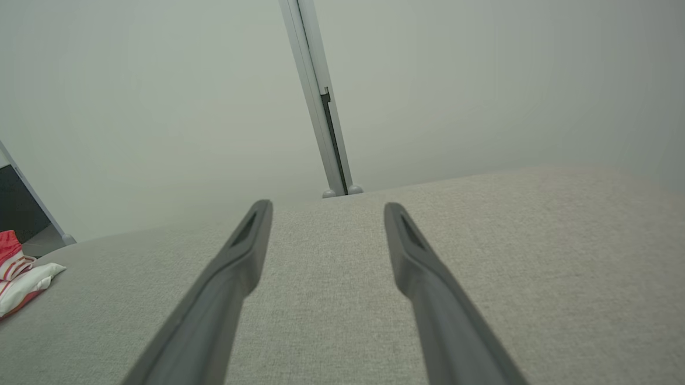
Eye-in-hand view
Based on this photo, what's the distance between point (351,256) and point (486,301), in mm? 132 mm.
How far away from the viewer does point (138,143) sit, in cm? 75.4 cm.
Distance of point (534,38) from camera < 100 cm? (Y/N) Y.
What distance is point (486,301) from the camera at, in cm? 22.7 cm.
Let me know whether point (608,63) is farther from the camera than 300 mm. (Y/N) Y.
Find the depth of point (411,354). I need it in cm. 20.1 cm.
